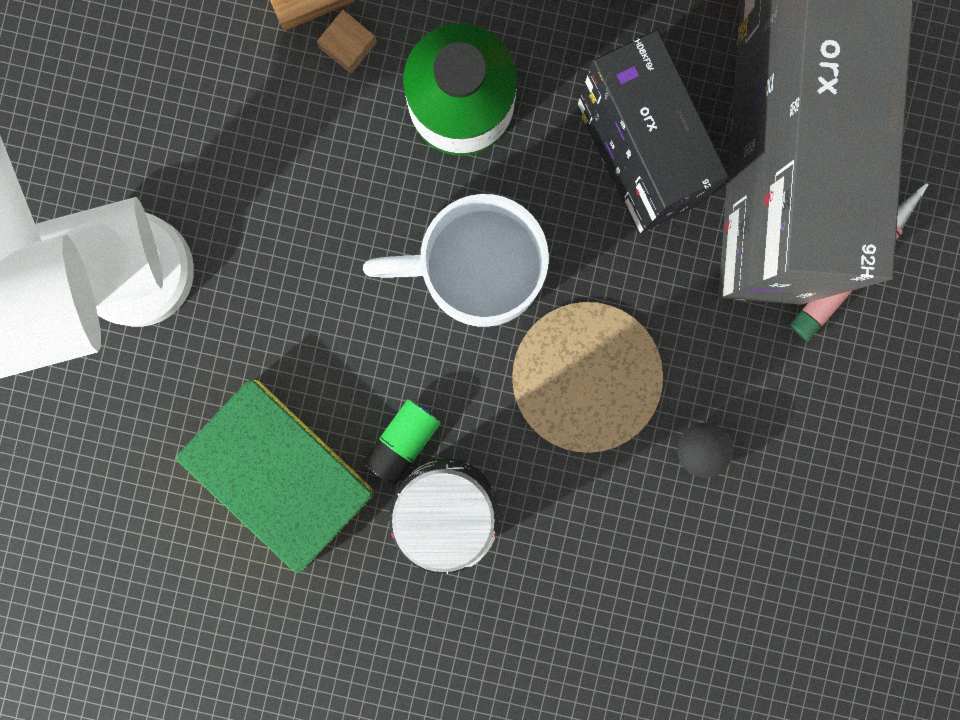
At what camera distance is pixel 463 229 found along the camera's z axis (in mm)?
1304

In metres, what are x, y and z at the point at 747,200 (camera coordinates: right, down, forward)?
(0.157, -0.093, 1.194)

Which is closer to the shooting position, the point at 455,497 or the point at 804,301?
the point at 455,497

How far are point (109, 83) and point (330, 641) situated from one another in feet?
1.26

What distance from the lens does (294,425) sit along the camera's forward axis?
1.27 meters

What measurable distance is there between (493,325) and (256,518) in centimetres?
19.4

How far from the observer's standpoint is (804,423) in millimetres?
1306

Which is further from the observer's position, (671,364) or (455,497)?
(671,364)

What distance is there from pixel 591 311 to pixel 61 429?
1.141 feet

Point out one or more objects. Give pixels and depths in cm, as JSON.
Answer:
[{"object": "jar", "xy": [444, 516], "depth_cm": 117.0}, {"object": "bottle", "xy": [460, 88], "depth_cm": 116.9}]

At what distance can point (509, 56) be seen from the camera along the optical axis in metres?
1.21

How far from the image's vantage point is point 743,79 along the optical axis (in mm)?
1260

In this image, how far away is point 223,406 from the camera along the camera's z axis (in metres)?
1.27

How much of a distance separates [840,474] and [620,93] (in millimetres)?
324

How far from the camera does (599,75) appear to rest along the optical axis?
1128 millimetres

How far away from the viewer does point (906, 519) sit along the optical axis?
4.282 ft

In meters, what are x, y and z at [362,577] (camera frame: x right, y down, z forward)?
(-0.075, 0.139, 1.304)
